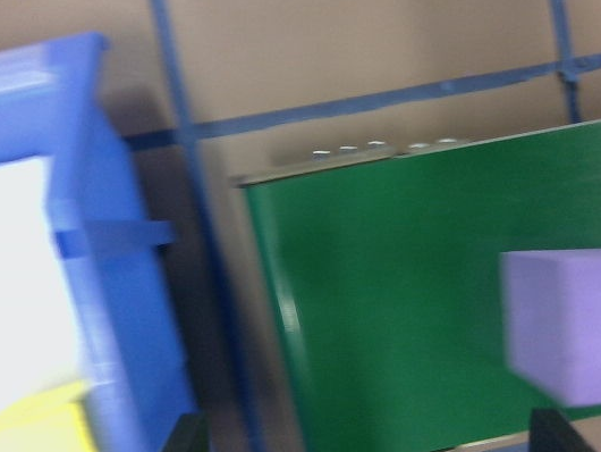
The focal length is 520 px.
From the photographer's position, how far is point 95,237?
0.21m

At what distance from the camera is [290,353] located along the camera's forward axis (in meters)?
0.27

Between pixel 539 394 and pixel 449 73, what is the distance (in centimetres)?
19.5

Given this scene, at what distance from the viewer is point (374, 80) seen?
0.33 metres

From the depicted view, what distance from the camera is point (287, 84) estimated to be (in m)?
0.33

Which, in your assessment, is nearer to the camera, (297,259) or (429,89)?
(297,259)

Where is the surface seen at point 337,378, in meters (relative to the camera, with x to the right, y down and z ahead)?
(0.019, 0.078, 0.266)

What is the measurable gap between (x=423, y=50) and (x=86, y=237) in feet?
0.76

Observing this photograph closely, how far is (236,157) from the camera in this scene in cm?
33.1

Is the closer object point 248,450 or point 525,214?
point 525,214

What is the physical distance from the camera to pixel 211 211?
13.07 inches

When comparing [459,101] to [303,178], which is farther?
[459,101]

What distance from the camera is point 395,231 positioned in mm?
263

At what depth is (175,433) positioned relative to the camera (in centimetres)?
12.9

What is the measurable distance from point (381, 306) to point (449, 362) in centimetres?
4.6

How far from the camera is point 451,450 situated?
26.4 centimetres

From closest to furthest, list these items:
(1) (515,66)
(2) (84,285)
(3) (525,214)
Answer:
(2) (84,285)
(3) (525,214)
(1) (515,66)

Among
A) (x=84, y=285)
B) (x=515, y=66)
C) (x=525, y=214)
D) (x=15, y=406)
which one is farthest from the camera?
(x=515, y=66)

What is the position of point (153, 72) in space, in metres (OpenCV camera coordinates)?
(-0.090, -0.095, 0.330)

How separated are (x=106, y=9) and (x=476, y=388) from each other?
307 millimetres

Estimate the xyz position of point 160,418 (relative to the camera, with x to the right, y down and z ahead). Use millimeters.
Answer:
(-63, 87, 239)

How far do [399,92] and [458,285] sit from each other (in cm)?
13.2

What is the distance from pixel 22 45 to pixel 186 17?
0.10 metres
